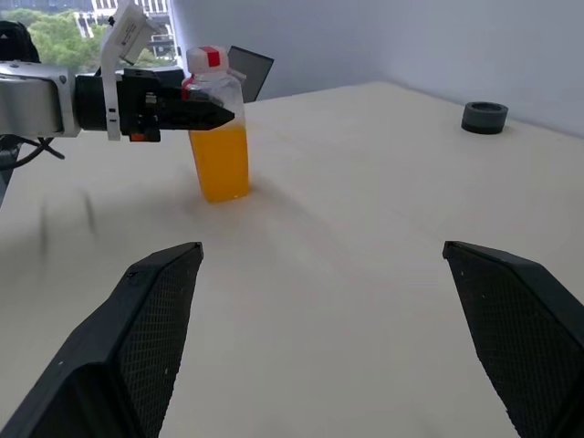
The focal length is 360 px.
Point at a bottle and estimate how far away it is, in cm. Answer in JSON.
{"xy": [220, 148], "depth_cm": 38.2}
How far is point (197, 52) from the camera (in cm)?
33.9
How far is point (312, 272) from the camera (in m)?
0.307
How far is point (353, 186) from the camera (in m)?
0.434
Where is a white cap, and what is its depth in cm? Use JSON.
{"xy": [210, 58], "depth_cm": 34.4}
